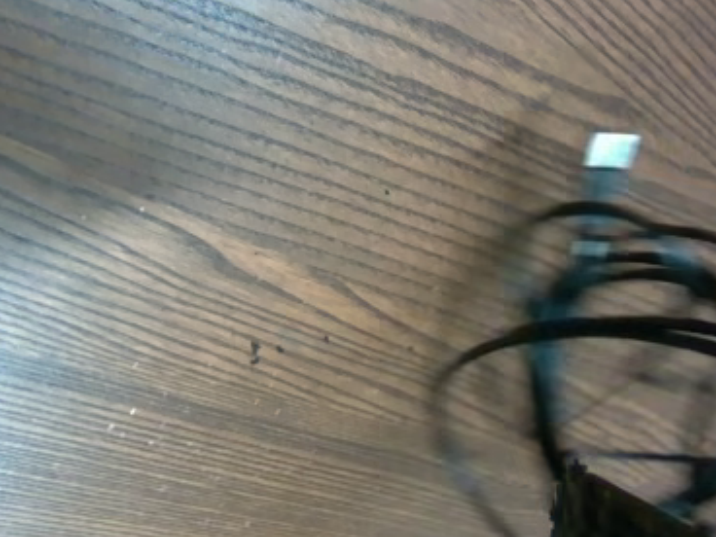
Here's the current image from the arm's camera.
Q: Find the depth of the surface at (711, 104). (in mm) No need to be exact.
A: approx. 308mm
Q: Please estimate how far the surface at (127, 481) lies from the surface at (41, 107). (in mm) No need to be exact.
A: approx. 162mm
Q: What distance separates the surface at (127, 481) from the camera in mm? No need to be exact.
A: approx. 260mm
